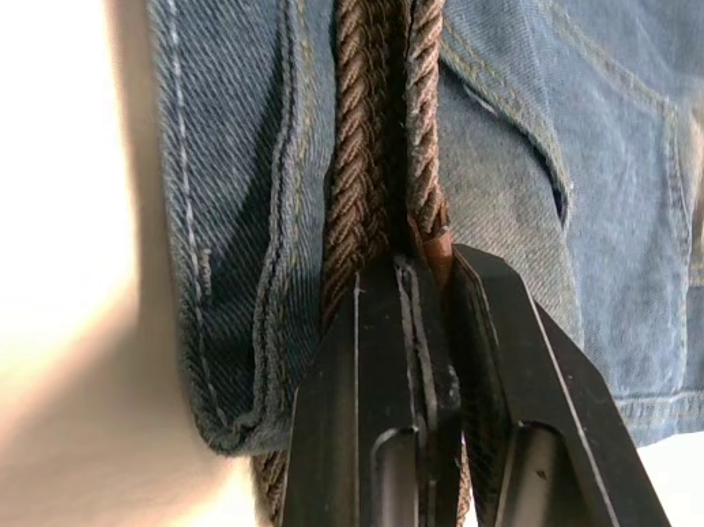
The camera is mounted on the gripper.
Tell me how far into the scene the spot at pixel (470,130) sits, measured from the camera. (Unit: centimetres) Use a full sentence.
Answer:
The z-distance from the camera to the spot at pixel (470,130) is 13.3 centimetres.
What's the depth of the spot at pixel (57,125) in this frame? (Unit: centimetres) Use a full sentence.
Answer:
From where the picture was taken, the spot at pixel (57,125) is about 8.3 centimetres away.
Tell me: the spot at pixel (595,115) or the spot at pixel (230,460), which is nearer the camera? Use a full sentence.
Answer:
Between the spot at pixel (595,115) and the spot at pixel (230,460), the lens is nearest to the spot at pixel (230,460).
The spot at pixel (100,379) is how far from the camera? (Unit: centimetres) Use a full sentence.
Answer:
Along the camera's viewing axis, the spot at pixel (100,379) is 8.5 centimetres out.
